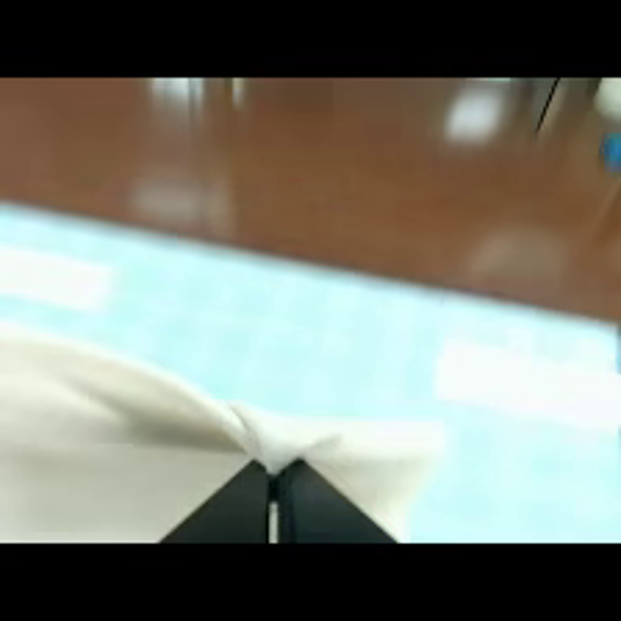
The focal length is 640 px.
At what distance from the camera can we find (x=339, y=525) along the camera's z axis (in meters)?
0.139

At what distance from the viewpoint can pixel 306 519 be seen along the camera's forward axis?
0.473ft

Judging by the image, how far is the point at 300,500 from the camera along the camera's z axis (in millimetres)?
155

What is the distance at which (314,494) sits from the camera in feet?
0.518
